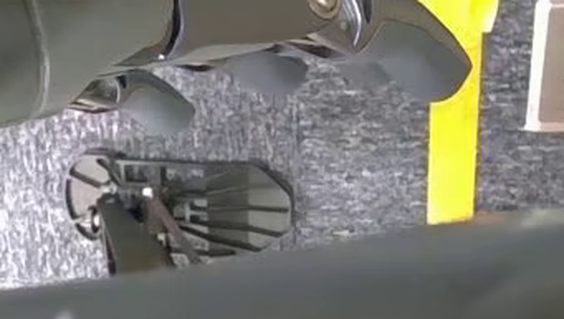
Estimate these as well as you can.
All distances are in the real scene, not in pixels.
So how far is the spot at pixel (x=305, y=157) from the spot at pixel (x=159, y=190)? Roughly is fine. Say it as you would aloud.
One hundred sixty-six millimetres.
what is distance between the spot at pixel (x=238, y=237) and the spot at pixel (x=487, y=53)
Roughly is fine. Say it as you would aloud.
Three hundred twenty-four millimetres.
Estimate, in the real 3D scene, the distance from the spot at pixel (x=379, y=141) to the spot at pixel (x=549, y=70). Roughly is fine. Say it as you would aloud.
One hundred eighty millimetres.
Along the viewing direction, how far away is the spot at pixel (x=238, y=237)? Roughly is fine. Say it as you would aloud.
Eight hundred three millimetres.
What is the distance between the camera and the spot at pixel (x=305, y=157)? Roughly is fine. Say it as you would aloud.
Seven hundred seventy-seven millimetres.
Tell me the distance from the viewpoint to the spot at pixel (x=159, y=190). Roughly is fine. Say it as you would aloud.
Seven hundred ninety-five millimetres.
Could you check if the spot at pixel (x=549, y=70) is closer to the camera than 400 millimetres? Answer yes or no.
No.
what is distance of the spot at pixel (x=449, y=176) to the camera
Roughly is fine. Say it as you would aloud.
Seven hundred sixty-six millimetres.
